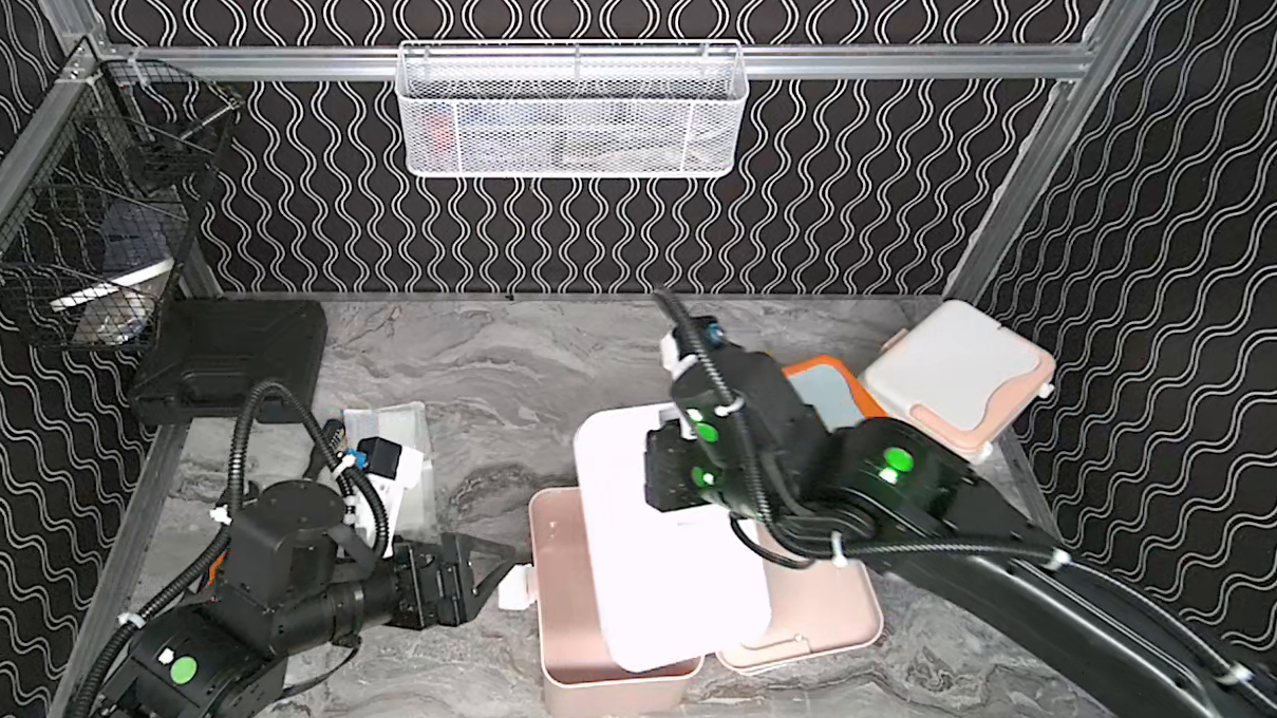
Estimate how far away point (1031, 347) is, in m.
0.97
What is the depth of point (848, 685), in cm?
86.6
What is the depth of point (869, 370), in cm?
95.4
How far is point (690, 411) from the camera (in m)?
0.50
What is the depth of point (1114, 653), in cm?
41.6
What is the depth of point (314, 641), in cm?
55.6
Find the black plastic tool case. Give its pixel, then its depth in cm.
(267, 356), 109.3 cm
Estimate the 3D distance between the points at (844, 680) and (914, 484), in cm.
50.8
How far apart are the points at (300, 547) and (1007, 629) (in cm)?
42.4
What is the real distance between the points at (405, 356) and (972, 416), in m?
0.74
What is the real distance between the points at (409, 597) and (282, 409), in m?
0.53
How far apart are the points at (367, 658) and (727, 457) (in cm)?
55.4
